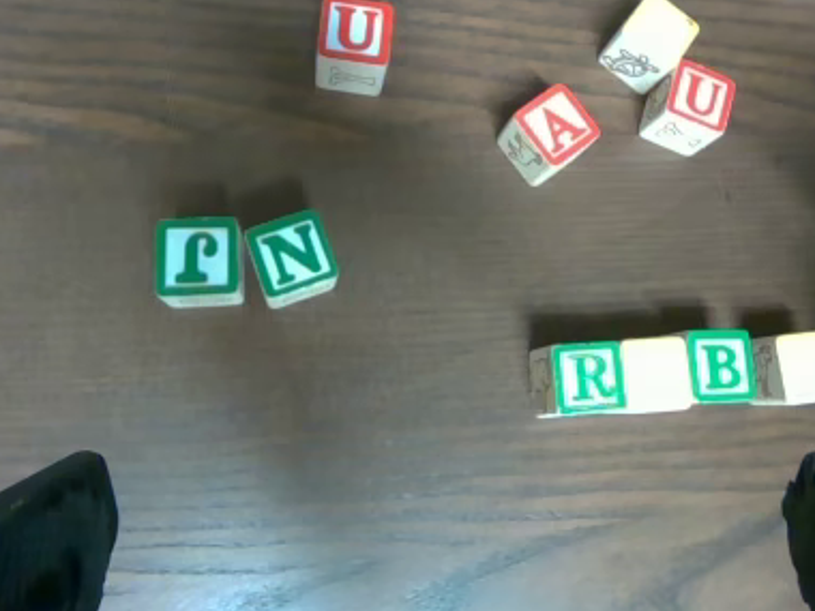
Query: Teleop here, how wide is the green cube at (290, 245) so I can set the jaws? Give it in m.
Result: 0.029 m
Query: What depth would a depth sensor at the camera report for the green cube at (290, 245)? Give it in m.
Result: 0.269 m
